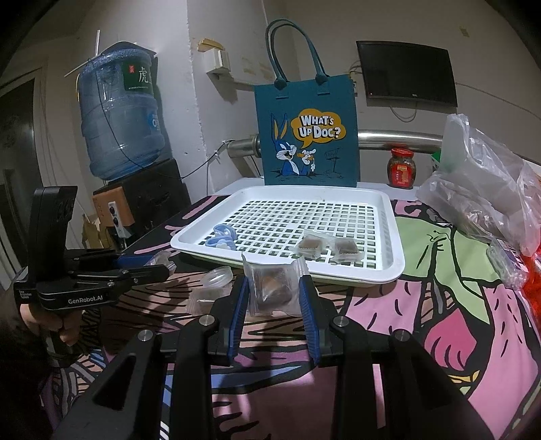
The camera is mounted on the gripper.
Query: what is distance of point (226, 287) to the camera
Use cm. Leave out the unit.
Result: 22.6
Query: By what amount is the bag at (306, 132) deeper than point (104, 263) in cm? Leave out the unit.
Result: 30.8
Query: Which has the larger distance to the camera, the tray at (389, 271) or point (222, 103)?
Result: point (222, 103)
